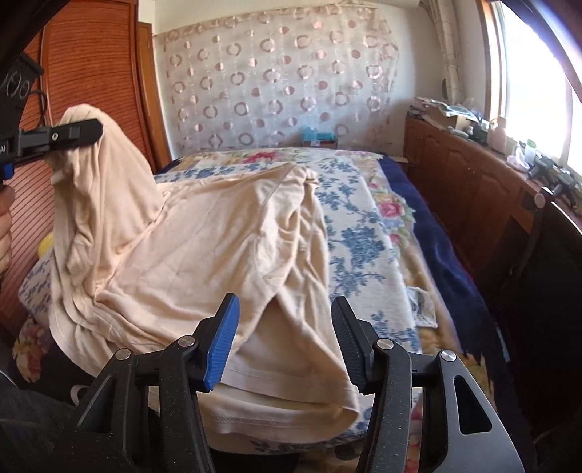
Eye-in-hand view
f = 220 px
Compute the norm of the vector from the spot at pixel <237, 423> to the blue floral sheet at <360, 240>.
Somewhere around 221 mm.
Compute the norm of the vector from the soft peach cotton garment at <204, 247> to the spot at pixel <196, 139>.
Somewhere around 2269 mm.
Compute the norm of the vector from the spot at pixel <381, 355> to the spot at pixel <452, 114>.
Somewhere around 1716 mm.
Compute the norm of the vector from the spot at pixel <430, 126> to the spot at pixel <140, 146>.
Somewhere around 2063 mm.
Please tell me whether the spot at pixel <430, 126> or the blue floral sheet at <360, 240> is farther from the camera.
The spot at pixel <430, 126> is further.
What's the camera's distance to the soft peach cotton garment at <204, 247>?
249 mm from the camera.
